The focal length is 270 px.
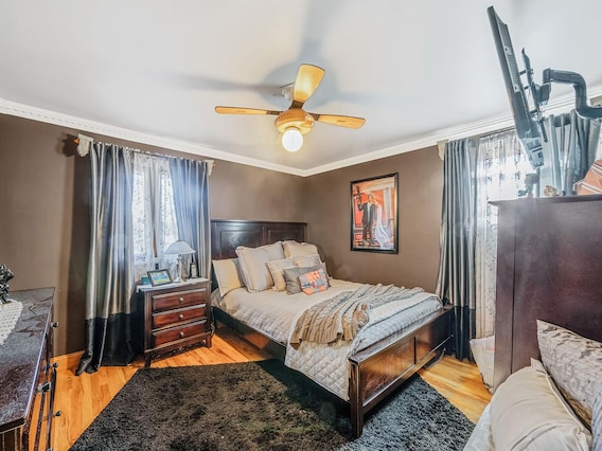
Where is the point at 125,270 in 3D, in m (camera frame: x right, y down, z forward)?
(-1.79, 0.46, 2.72)

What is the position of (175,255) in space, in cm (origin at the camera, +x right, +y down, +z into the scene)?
(-149, 36, 317)

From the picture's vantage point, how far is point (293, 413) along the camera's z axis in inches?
77.3

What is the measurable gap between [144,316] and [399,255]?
296cm

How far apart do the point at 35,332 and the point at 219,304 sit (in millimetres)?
2105

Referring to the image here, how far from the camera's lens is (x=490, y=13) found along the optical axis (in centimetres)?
105

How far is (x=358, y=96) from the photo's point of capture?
2223 millimetres

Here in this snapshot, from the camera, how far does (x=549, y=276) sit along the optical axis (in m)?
1.12

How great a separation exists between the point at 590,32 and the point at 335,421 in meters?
2.84

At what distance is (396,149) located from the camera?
3483mm

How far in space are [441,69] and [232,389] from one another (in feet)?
9.55

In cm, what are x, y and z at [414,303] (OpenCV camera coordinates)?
(107, 74, 257)

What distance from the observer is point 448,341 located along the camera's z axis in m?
2.89

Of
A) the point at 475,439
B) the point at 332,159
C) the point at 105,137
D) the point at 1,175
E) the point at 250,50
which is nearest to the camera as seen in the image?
the point at 475,439

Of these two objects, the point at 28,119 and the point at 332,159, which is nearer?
the point at 28,119

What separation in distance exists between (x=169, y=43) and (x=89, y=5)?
38 centimetres

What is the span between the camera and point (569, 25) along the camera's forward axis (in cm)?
149

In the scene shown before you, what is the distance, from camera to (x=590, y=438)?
28.9 inches

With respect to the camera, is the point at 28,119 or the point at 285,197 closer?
the point at 28,119

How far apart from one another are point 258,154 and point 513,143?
9.36 ft

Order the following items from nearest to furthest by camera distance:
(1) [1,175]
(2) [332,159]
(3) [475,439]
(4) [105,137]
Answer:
(3) [475,439] < (1) [1,175] < (4) [105,137] < (2) [332,159]

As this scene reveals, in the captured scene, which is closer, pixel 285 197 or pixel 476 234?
pixel 476 234

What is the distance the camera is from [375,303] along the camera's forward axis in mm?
2436
